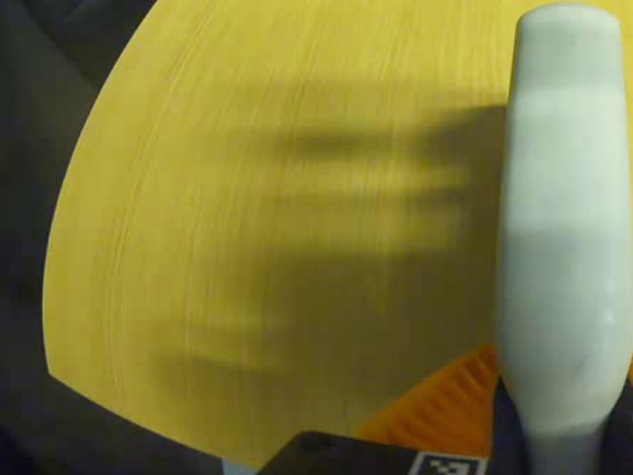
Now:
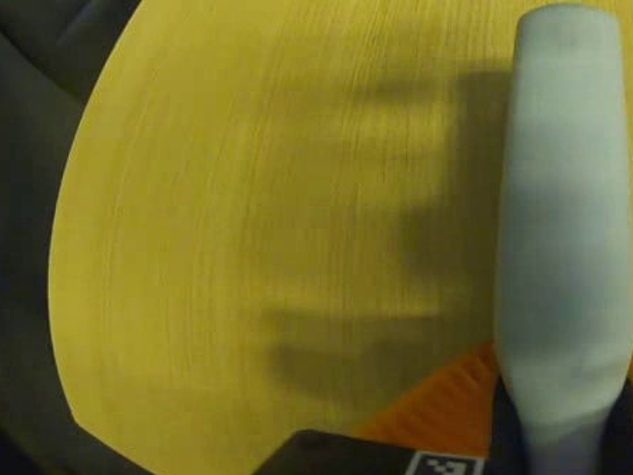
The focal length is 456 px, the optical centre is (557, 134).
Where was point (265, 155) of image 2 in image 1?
[299, 112]
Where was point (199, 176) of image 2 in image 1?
[230, 130]
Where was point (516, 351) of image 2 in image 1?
on the gripper
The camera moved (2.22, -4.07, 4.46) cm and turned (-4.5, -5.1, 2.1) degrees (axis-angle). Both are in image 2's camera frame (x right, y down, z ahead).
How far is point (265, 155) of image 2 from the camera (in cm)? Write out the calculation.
Match in image 1: (299, 112)
Lens distortion: too large to triangulate
Depth by eye ≈ 20.2 cm
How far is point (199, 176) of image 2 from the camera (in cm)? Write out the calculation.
Match in image 1: (230, 130)
Lens distortion: too large to triangulate
Depth by eye ≈ 19.5 cm
